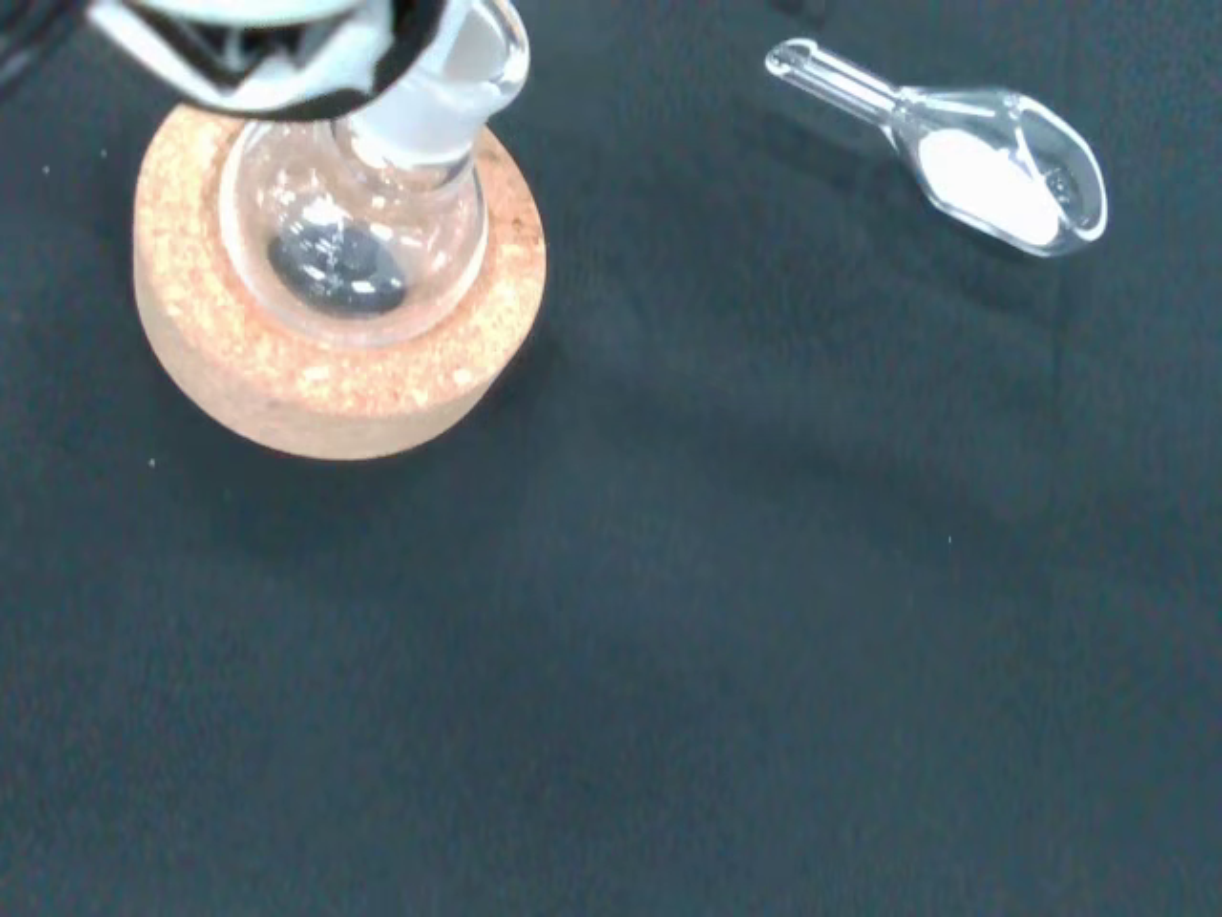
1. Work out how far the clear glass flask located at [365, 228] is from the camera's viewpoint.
0.212 meters
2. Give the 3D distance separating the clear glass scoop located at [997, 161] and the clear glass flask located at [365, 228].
0.196 meters
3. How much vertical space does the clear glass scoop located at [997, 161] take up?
0.023 meters
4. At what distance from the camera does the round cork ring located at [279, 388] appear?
0.216 meters
